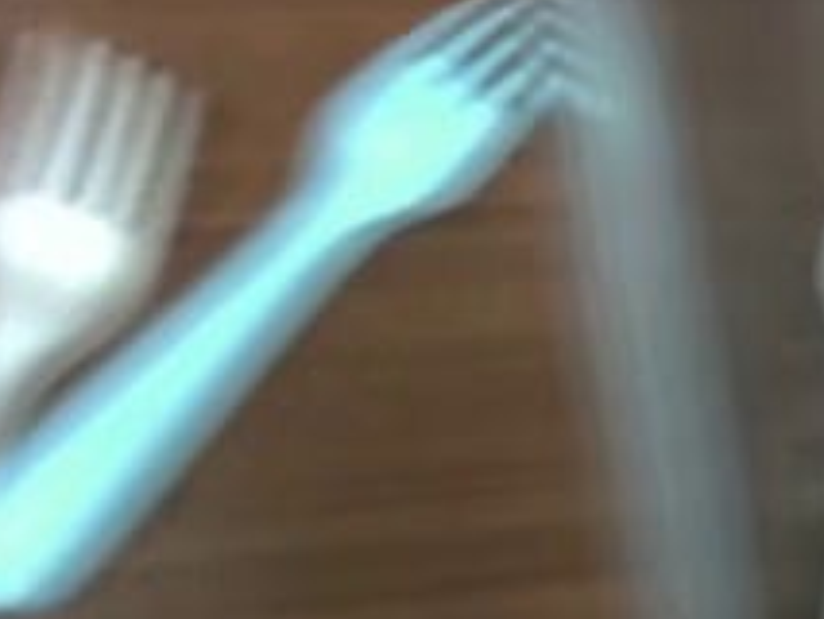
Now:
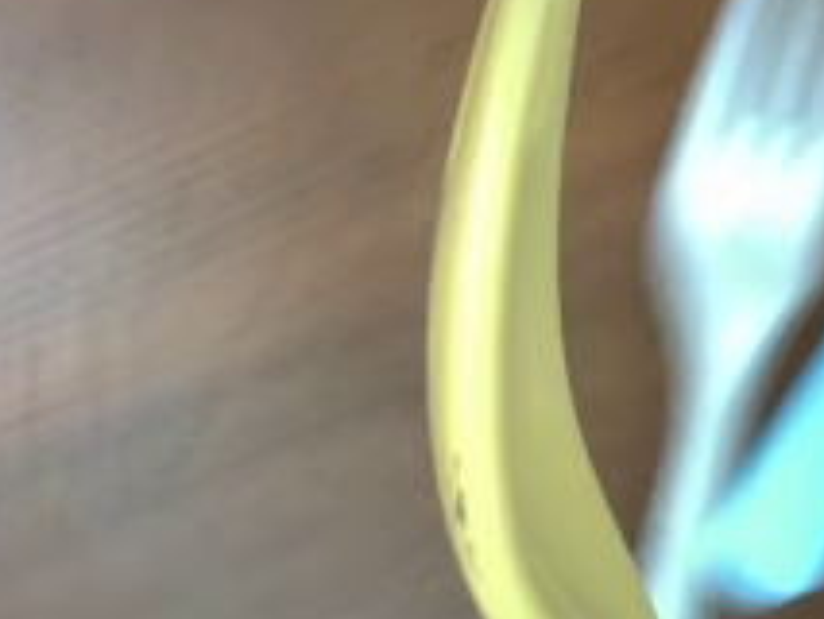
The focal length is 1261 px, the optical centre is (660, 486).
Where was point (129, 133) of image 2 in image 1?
out of view
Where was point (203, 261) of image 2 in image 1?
out of view
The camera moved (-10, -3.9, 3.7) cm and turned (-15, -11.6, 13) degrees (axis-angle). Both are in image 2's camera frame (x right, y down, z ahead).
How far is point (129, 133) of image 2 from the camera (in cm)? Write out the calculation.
Match in image 1: out of view, so can't triangulate
Depth ~ 19.7 cm
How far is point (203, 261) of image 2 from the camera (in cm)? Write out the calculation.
Match in image 1: out of view, so can't triangulate
Depth ~ 20.4 cm
